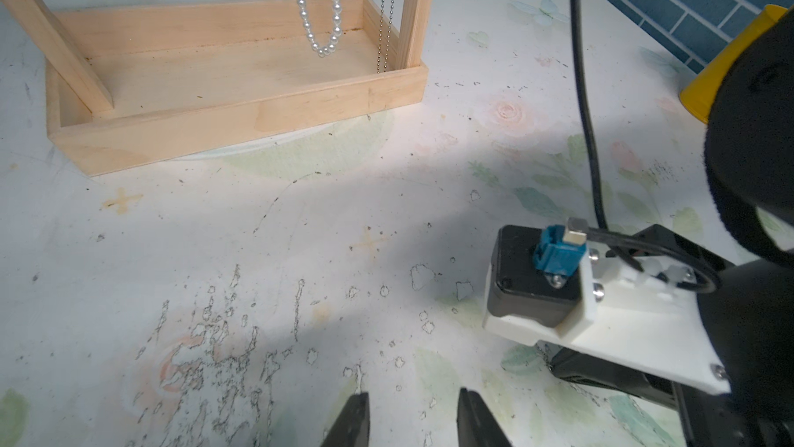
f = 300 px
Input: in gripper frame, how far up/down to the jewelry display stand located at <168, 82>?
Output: 7.8 cm up.
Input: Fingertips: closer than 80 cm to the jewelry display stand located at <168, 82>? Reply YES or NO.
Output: YES.
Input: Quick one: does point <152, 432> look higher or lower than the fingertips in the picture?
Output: Lower.
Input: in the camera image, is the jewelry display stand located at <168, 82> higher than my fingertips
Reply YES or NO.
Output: YES.
